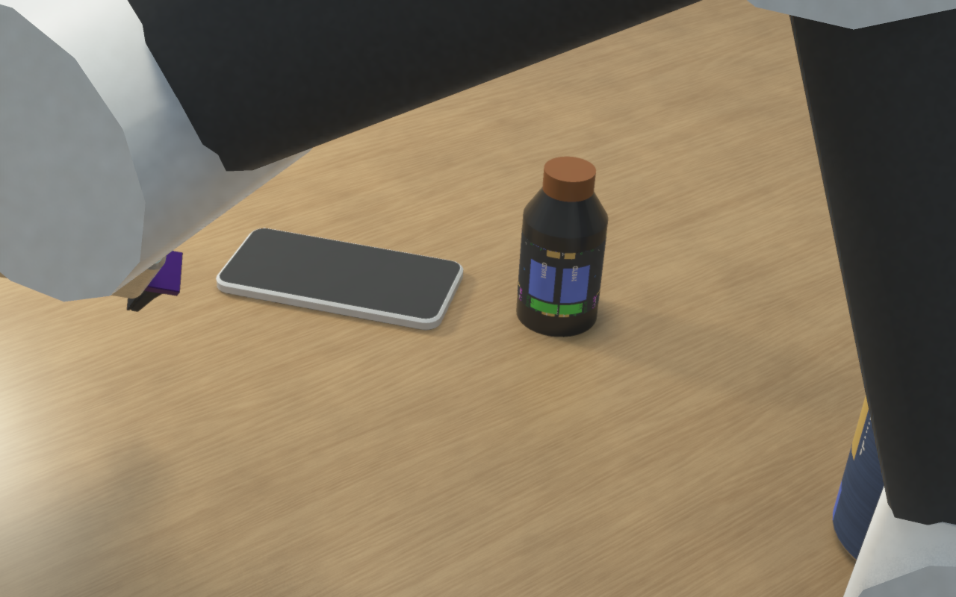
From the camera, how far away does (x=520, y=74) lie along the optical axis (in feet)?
3.478

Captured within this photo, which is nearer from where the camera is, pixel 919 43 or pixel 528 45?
pixel 919 43

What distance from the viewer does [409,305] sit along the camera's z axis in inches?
29.99

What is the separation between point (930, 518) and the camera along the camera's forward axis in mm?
381

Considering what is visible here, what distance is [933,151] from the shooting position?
319 mm

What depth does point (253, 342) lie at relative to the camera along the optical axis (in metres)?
0.738

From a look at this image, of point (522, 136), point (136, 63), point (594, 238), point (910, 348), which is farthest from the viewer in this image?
point (522, 136)

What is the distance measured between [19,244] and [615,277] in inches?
18.08

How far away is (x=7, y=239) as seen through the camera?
42.3 centimetres

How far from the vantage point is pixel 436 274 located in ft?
2.595

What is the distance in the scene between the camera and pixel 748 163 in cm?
94.7

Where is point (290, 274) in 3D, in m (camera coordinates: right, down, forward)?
(-0.118, -0.015, 0.784)

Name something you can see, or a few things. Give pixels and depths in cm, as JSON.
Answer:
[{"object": "phone", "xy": [342, 278], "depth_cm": 78.3}]

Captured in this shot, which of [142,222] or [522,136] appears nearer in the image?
[142,222]

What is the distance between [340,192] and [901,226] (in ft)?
1.940

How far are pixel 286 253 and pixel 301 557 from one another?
25.7 cm

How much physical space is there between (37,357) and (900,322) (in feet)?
1.717

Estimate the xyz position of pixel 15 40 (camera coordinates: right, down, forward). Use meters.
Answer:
(-0.137, -0.077, 0.371)
